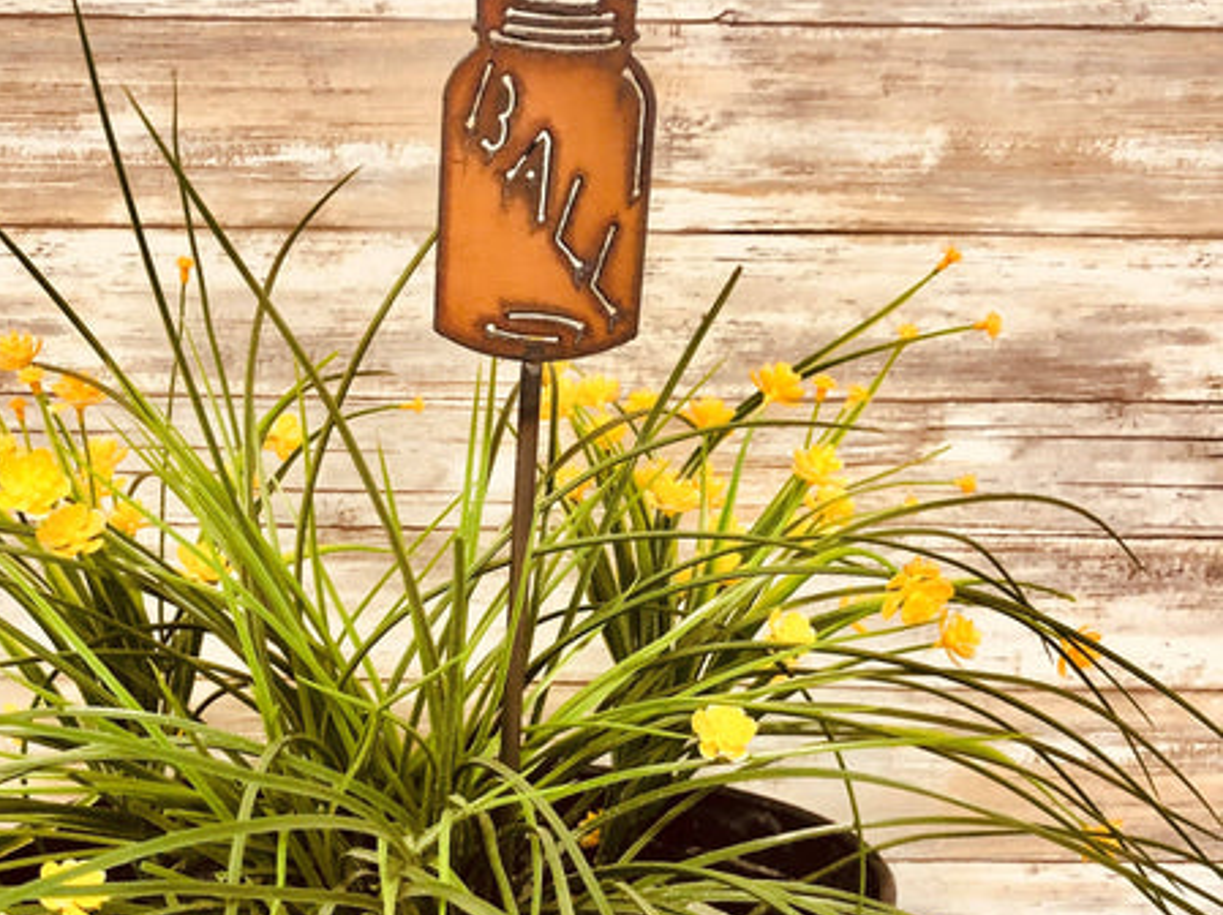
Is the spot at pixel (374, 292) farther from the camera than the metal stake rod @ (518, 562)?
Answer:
yes
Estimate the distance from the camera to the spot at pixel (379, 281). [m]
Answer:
Estimated at 1.50 m.
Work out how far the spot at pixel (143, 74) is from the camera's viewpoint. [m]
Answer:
I'd say 1.47 m.
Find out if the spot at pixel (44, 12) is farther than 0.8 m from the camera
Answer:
yes
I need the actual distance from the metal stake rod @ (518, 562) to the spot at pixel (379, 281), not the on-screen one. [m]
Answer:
Around 0.41 m.
